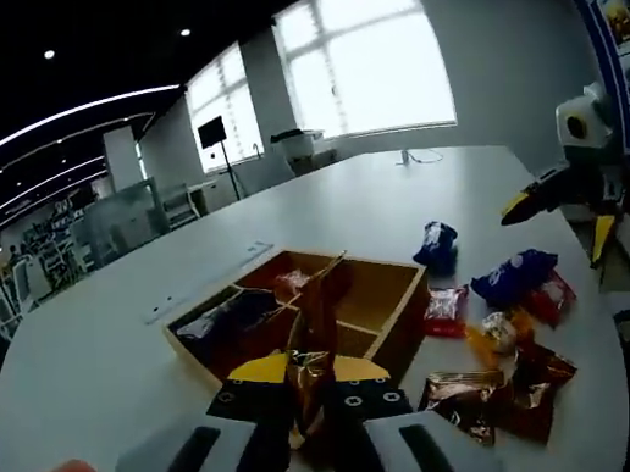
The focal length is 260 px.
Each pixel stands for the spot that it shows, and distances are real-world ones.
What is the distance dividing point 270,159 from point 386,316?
164.9 centimetres

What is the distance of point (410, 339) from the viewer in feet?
0.684

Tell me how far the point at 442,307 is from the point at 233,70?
3.800 meters

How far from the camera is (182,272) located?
480mm

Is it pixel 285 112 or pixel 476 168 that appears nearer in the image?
pixel 476 168

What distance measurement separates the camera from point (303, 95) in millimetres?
2559

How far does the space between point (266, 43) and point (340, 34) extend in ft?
3.178

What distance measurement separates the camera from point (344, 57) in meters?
2.102

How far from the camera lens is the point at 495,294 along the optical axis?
197mm

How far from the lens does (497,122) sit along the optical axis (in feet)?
5.197

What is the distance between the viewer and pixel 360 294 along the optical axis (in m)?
0.287

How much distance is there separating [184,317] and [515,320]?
32.9 centimetres

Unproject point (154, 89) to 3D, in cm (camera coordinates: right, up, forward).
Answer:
(-250.3, 232.1, 295.6)

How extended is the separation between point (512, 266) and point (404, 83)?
7.636 feet

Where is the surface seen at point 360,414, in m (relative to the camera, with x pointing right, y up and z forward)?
(0.014, -0.052, 0.061)

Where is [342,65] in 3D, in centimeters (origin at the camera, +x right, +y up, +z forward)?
(29.4, 171.9, 215.9)

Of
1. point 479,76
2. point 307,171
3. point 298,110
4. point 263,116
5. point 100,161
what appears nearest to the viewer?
point 479,76

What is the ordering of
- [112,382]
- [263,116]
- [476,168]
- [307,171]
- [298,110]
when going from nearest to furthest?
[112,382] < [476,168] < [307,171] < [298,110] < [263,116]

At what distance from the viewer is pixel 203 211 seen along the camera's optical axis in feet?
10.300

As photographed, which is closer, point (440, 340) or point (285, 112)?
point (440, 340)

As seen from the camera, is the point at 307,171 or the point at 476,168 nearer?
the point at 476,168

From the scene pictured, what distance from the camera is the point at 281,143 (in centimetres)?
236.9

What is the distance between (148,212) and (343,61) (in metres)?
2.258
